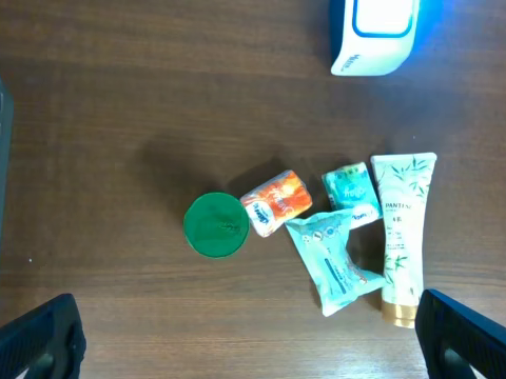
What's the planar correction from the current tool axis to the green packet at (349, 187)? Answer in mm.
right by 119 and down by 109
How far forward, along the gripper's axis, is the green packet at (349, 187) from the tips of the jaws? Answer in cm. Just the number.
30.6
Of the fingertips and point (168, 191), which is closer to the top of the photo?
point (168, 191)
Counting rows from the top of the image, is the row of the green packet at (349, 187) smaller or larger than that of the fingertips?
smaller
